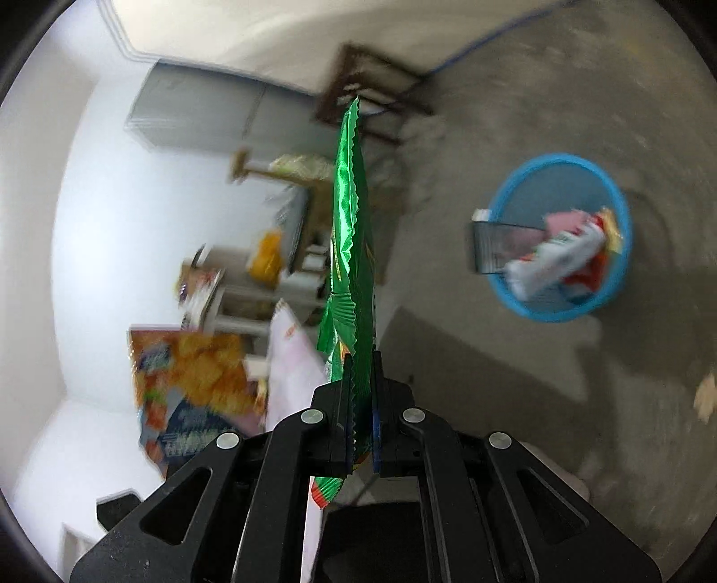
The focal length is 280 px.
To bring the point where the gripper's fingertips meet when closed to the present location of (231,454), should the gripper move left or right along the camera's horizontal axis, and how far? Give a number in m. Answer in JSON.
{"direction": "left", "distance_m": 0.040}

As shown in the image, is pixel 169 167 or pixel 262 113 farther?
pixel 169 167

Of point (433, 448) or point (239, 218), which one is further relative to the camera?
point (239, 218)

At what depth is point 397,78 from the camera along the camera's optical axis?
3.476 feet

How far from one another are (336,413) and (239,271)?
91.98 inches

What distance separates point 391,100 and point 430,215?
83.2 cm

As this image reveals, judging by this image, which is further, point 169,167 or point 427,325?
point 169,167

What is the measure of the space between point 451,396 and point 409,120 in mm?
1188

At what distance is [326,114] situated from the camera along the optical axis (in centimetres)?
98.1

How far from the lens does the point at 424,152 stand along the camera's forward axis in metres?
0.991

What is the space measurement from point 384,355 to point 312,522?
772 mm

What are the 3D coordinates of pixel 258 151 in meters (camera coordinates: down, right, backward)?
(-1.058, -0.798, -1.718)

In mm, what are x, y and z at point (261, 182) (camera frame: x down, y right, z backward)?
(-918, -860, -2003)

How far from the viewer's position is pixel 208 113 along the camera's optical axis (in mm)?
1212

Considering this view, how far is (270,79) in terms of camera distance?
1.228m

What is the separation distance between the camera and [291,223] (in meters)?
1.053

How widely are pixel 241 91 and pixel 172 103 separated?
1.540 feet

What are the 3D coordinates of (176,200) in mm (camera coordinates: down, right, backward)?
(-775, -1555, -1759)

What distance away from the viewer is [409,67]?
966 millimetres

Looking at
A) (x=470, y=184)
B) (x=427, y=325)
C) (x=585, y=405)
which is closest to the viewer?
(x=585, y=405)

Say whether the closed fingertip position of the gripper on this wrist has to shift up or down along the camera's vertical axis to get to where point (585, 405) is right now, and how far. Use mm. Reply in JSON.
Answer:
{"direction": "down", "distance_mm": 178}

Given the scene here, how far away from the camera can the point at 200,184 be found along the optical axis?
1.808m

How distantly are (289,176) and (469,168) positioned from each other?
23.97 inches

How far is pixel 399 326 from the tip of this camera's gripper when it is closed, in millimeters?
886

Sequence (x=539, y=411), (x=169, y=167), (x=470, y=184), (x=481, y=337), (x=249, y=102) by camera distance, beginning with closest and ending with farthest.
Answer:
(x=539, y=411) → (x=481, y=337) → (x=470, y=184) → (x=249, y=102) → (x=169, y=167)

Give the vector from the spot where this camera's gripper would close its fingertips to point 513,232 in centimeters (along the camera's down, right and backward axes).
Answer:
(-12.9, 21.5, -23.1)

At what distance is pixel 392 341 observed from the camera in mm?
1023
